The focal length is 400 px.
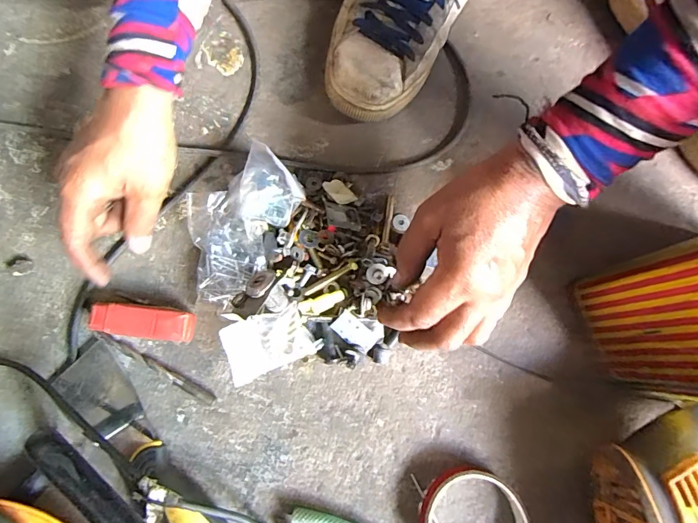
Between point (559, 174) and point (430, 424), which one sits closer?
point (559, 174)

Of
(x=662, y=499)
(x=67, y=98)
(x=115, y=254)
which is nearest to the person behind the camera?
(x=662, y=499)

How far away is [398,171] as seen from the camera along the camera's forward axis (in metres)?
0.41

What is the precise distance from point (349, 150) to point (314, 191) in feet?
0.20

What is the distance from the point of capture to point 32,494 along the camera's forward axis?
0.995ft

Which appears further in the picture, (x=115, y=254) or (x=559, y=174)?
(x=115, y=254)

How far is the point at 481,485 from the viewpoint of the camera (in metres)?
0.35

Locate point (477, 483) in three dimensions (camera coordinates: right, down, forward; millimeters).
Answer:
(105, 185, 349)

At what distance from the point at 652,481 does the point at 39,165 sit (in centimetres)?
57.9

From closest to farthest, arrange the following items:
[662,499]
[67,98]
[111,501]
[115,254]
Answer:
[111,501]
[662,499]
[115,254]
[67,98]

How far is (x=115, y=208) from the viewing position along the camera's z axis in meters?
0.30

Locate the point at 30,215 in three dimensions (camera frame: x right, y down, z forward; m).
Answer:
(-0.312, -0.045, 0.362)

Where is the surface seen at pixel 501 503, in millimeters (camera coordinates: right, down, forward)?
(123, 199, 346)

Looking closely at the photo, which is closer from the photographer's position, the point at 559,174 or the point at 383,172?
the point at 559,174

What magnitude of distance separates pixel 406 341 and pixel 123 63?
289 mm

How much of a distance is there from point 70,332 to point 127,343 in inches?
2.08

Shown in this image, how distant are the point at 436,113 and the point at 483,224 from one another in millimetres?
215

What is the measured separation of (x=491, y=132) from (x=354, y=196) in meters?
0.16

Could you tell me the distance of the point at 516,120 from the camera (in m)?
0.44

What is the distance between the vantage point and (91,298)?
347 mm

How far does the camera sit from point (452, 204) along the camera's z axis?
0.888ft

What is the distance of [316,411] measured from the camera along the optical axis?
1.140 feet

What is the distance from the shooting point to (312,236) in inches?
14.65
